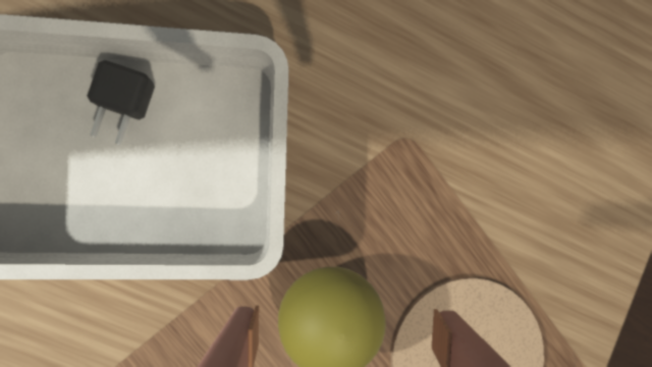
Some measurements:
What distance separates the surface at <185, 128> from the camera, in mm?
273 millimeters or so.

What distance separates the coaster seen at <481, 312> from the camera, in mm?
298 millimeters or so.

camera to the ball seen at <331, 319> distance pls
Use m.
It's roughly 0.232 meters from the lens.

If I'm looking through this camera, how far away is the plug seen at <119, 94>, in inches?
It's about 9.6 inches away.

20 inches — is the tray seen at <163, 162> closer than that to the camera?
yes

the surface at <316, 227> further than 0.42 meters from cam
no

